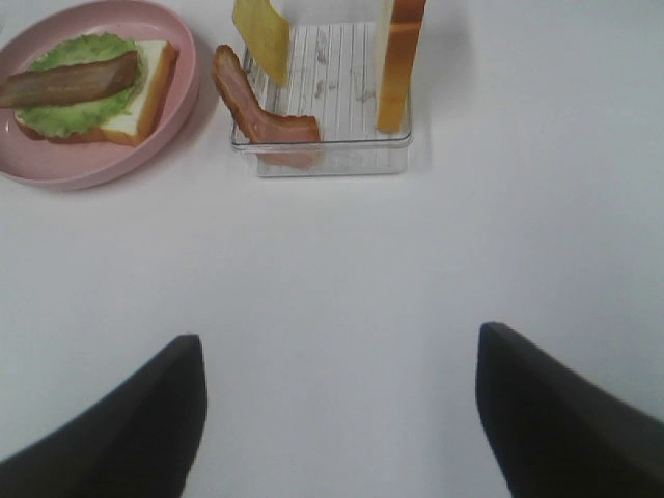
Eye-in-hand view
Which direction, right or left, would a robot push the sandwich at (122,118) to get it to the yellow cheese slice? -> Right
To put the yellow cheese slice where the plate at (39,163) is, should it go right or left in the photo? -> Left
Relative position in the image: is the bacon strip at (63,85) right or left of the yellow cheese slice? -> Left
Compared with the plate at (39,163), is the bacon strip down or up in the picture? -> Up
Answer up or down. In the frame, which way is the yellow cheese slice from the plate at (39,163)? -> Up
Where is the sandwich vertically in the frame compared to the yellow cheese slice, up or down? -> Down
